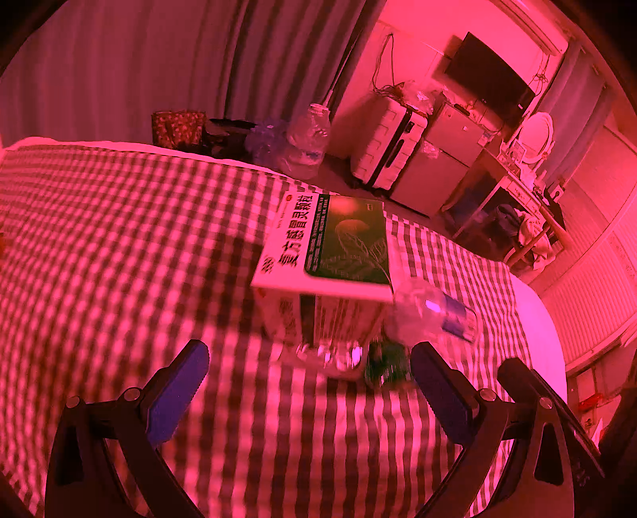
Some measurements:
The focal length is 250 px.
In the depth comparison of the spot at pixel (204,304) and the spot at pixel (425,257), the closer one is the spot at pixel (204,304).
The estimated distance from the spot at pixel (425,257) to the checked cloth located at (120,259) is 327mm.
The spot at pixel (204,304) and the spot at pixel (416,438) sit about 203mm from each other.
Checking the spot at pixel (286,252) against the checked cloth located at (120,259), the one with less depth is the spot at pixel (286,252).
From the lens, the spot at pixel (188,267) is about 184mm away.
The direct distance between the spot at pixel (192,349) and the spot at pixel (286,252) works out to 69mm.
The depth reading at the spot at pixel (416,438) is 153mm.
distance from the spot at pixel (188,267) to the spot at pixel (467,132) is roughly 1579mm
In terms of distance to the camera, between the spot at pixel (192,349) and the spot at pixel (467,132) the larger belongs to the spot at pixel (467,132).
